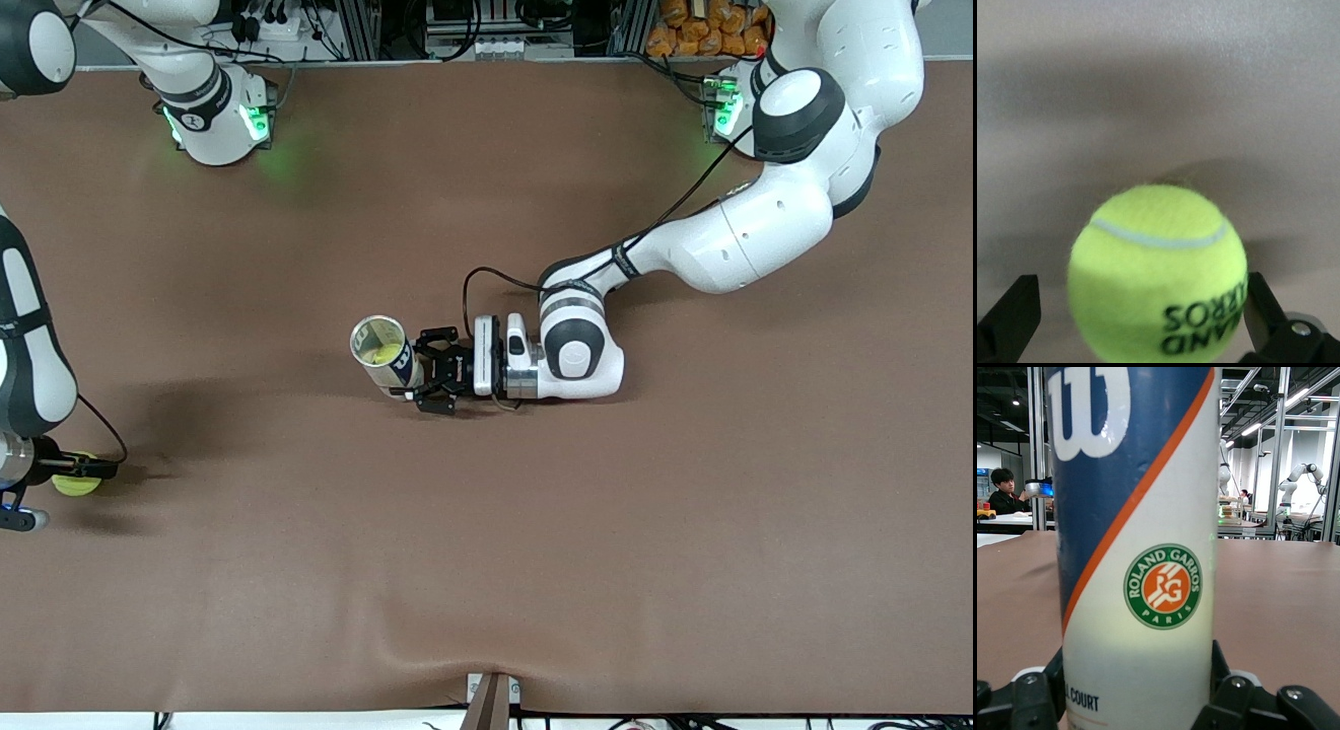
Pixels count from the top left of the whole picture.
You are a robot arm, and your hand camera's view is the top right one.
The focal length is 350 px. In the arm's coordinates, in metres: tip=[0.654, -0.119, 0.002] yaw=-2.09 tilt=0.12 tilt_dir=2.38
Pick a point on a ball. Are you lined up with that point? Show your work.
Ball: at (1158, 274)
Spot straight below the gripper: (1141, 280)
Gap right in the image ~ 0.010 m
Gap up in the image ~ 0.033 m
Image right, in the arm's axes = (cos(yaw), sin(yaw)) = (cos(-2.09), sin(-2.09)) = (-0.496, -0.868)
Image up, in the arm's axes = (-sin(yaw), cos(yaw)) = (0.868, -0.496)
Move = gap right * image right + gap up * image up = 0.010 * (-0.496, -0.868) + 0.033 * (0.868, -0.496) = (0.024, -0.025) m
New position = tip + move = (0.654, -0.119) + (0.024, -0.025) = (0.678, -0.144) m
Distance to move = sqrt(0.024**2 + (-0.025)**2) = 0.035 m
Lined up (within 0.02 m)? 0.035 >= 0.02, so no
